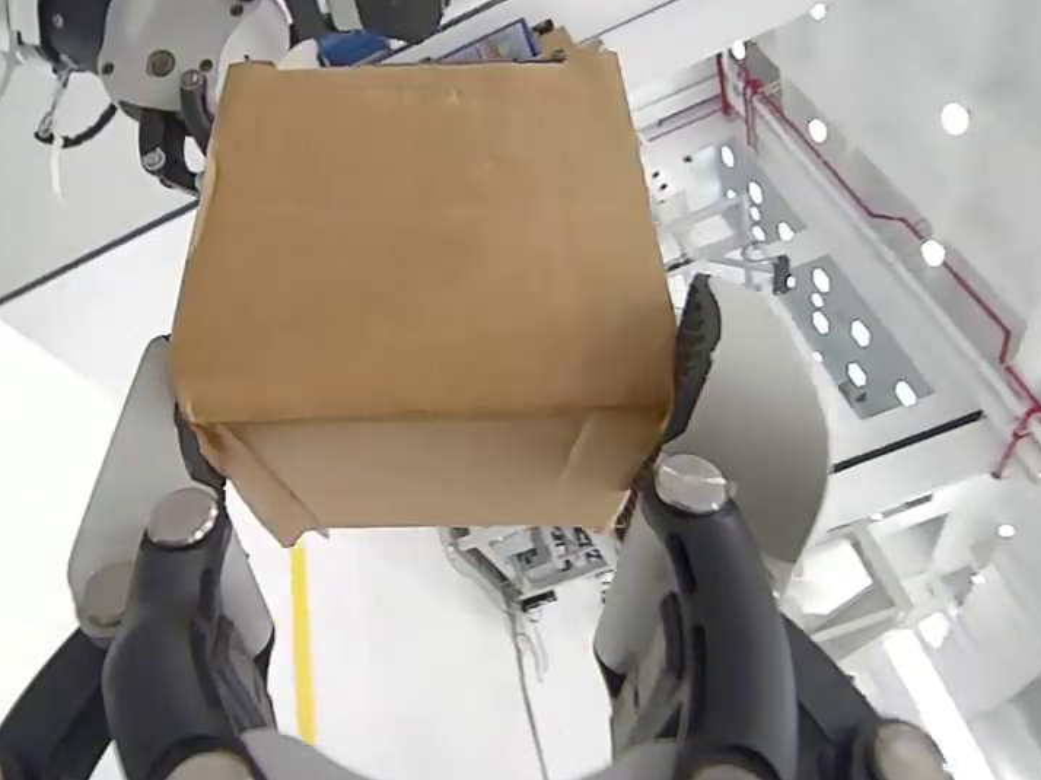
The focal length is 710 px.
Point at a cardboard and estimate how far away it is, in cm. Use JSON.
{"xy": [425, 315], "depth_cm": 10.3}
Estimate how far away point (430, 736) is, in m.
2.847
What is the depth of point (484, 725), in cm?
343.7
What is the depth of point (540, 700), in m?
4.379
